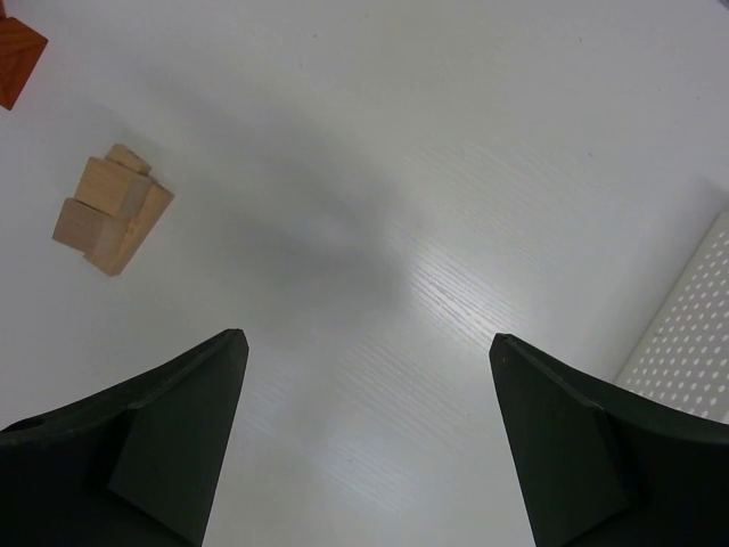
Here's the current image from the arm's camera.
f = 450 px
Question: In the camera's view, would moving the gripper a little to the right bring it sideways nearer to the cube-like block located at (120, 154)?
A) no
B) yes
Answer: A)

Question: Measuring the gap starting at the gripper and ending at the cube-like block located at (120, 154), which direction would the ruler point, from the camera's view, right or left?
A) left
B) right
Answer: A)

